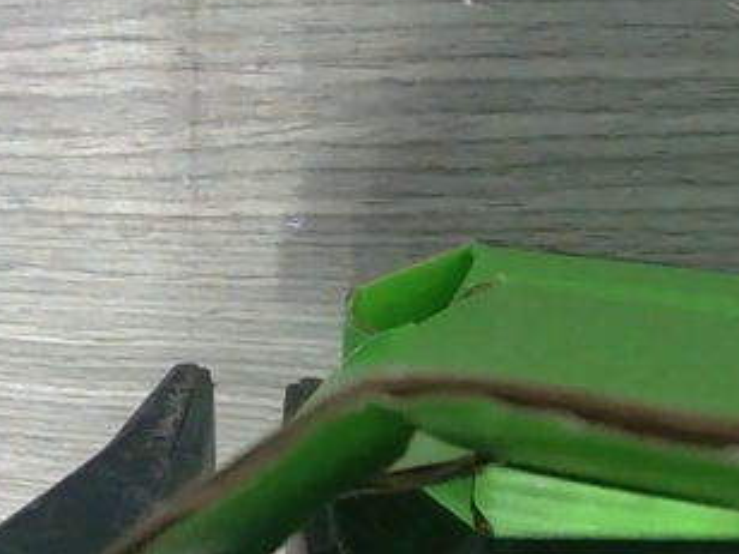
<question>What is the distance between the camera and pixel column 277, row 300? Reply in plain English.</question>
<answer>Somewhere near 17 centimetres.</answer>
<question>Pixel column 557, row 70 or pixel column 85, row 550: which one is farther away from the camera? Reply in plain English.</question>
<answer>Pixel column 557, row 70 is more distant.</answer>
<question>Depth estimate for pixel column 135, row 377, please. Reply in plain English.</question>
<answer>18 centimetres from the camera.</answer>
